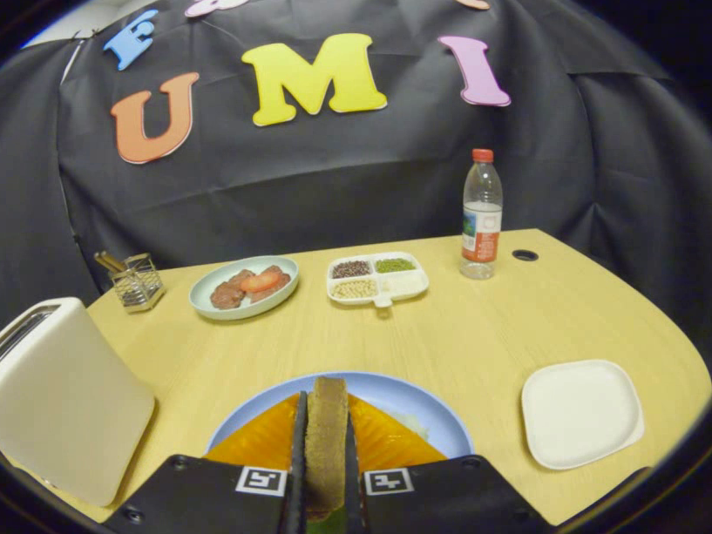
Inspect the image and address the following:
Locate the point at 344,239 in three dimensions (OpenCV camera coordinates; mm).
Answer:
(-30, -83, 746)

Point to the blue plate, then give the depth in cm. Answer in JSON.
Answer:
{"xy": [417, 408], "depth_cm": 20.7}

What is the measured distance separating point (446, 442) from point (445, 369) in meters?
0.11

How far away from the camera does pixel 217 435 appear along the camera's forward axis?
0.17 meters

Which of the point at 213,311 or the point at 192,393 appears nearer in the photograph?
the point at 192,393

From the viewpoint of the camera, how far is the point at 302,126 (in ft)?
2.03

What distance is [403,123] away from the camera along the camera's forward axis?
24.74 inches

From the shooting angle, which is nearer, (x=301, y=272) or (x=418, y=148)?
(x=301, y=272)

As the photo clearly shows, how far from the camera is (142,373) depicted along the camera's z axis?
265mm

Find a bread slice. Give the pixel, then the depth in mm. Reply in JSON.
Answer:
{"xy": [326, 442], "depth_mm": 90}

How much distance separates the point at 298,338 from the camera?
1.137 feet

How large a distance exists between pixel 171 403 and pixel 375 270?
38.7 centimetres

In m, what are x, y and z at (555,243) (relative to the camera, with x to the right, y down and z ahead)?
(0.493, -0.069, 0.557)

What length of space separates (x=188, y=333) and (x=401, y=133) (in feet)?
2.27

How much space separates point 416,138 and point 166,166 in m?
0.68

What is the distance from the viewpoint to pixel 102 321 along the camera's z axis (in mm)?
391

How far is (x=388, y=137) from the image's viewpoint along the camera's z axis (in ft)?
2.11

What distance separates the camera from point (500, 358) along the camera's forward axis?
27.0 cm

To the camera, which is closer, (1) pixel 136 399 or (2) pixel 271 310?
(1) pixel 136 399
